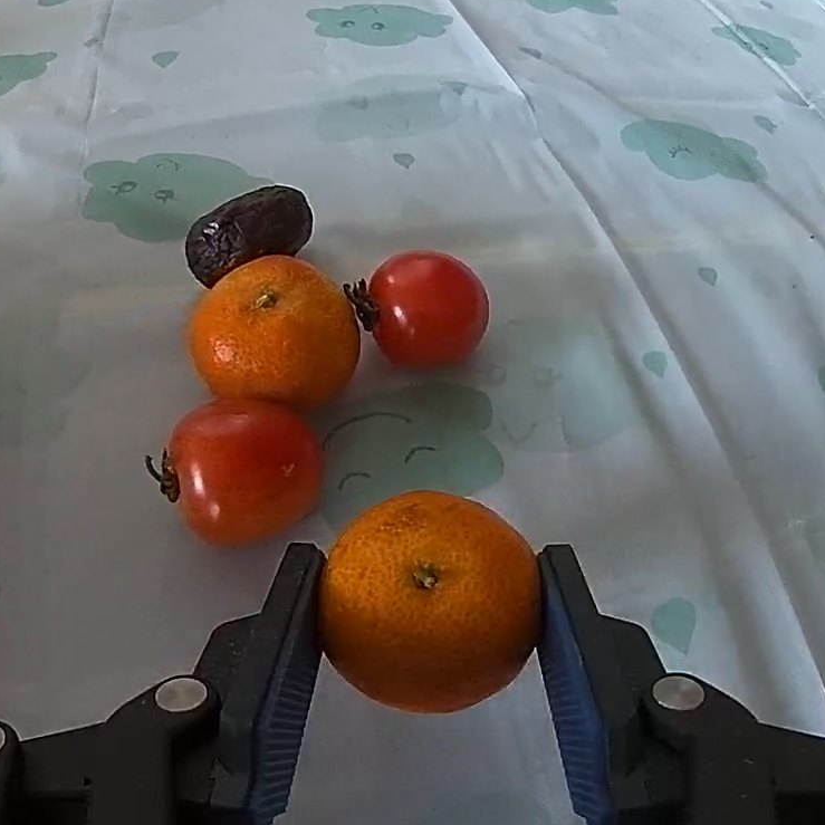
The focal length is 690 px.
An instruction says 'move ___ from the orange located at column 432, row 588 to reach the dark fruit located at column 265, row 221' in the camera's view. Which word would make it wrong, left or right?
right

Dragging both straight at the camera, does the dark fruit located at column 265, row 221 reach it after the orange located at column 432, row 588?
yes

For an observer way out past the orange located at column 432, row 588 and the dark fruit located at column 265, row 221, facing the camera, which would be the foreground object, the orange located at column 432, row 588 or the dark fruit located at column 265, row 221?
the dark fruit

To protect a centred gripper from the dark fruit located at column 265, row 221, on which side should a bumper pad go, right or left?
left

